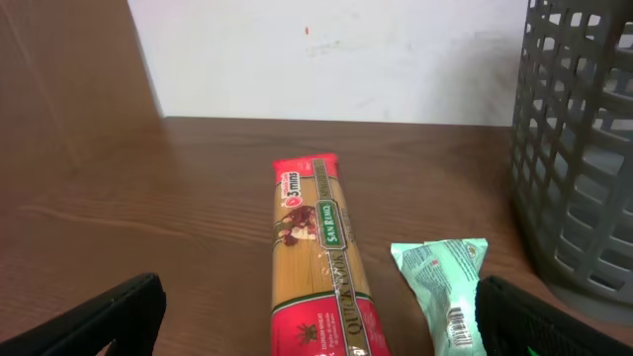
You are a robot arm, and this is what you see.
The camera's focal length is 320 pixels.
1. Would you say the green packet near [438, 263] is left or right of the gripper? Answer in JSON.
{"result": "right"}
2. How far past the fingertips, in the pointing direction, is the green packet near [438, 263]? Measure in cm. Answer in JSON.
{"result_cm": 13.3}
